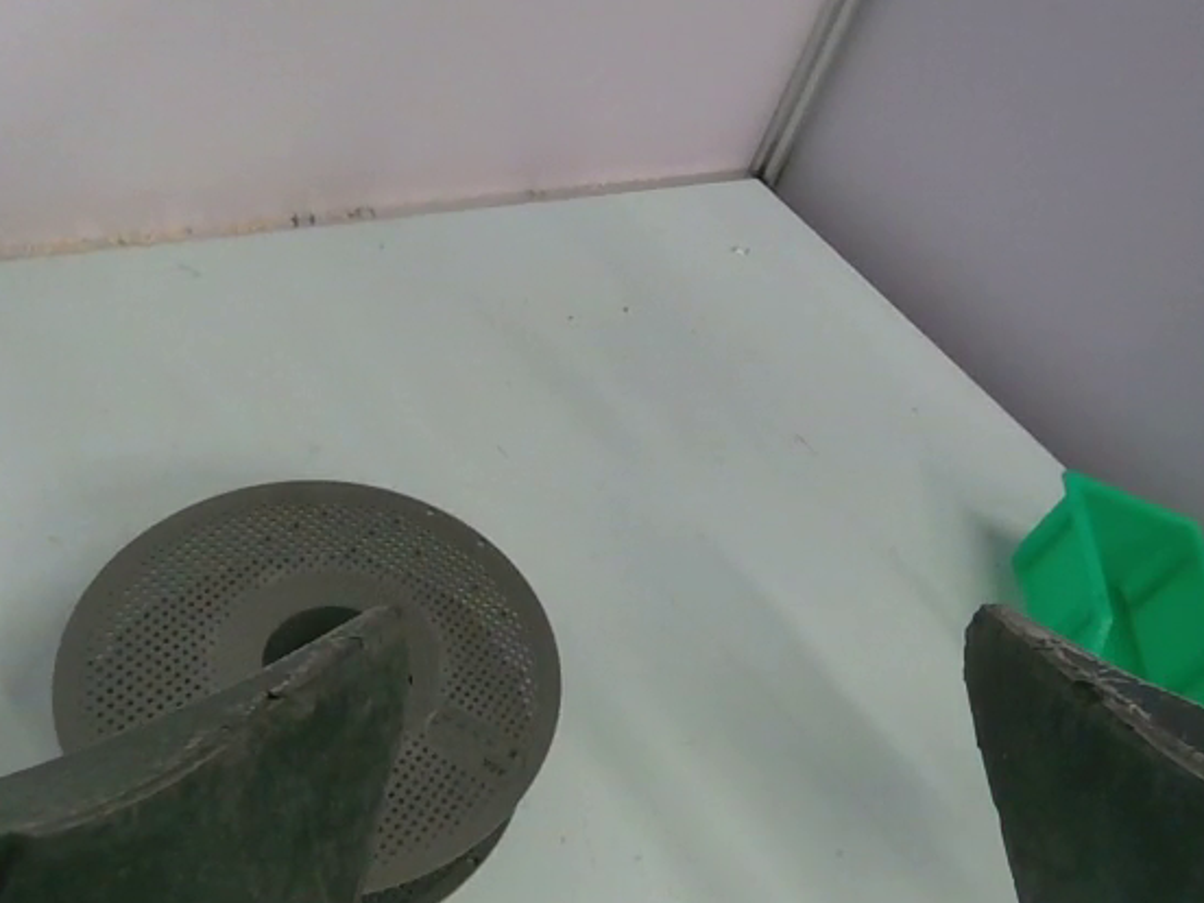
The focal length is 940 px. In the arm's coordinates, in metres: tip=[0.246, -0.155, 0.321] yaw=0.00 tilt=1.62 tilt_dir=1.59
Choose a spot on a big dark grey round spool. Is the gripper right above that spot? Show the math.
Big dark grey round spool: at (278, 557)
Going straight down, the gripper lands: below the picture
Gap right in the picture ~ -0.108 m
Gap up in the picture ~ 0.182 m
Picture right, in the arm's axes = (cos(yaw), sin(yaw)) = (cos(0.00), sin(0.00)) = (1.000, 0.000)
Picture up, in the arm's axes = (-sin(yaw), cos(yaw)) = (0.000, 1.000)
Move = gap right * picture right + gap up * picture up = -0.108 * (1.000, 0.000) + 0.182 * (0.000, 1.000) = (-0.108, 0.182) m
New position = tip + move = (0.246, -0.155) + (-0.108, 0.182) = (0.138, 0.027) m
Distance to move = sqrt((-0.108)**2 + 0.182**2) = 0.212 m
Lined up (within 0.02 m)? 0.212 >= 0.02, so no
